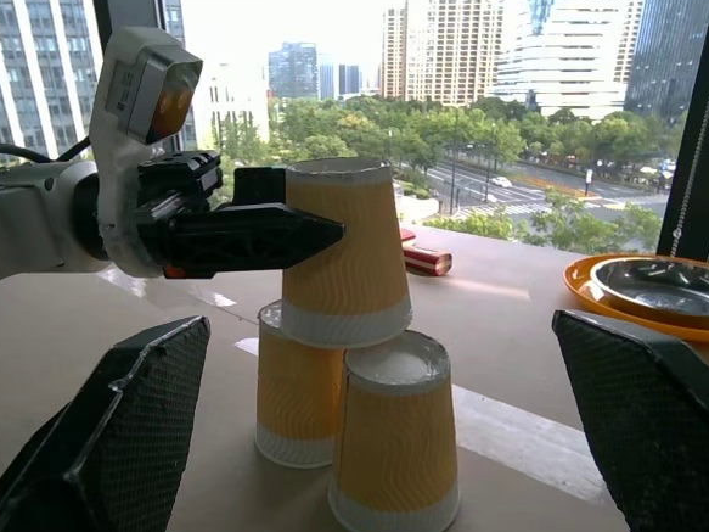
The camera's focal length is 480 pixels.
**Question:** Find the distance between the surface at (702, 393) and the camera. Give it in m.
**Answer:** About 0.066 metres.

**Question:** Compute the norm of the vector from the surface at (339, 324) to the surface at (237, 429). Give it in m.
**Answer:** About 0.136 metres.

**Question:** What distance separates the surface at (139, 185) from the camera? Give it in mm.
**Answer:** About 237 millimetres.

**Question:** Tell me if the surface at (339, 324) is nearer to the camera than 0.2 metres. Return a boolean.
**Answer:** False

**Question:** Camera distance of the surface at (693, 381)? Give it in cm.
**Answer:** About 6.8 centimetres.

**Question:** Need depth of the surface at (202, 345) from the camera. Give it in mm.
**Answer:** About 97 millimetres.

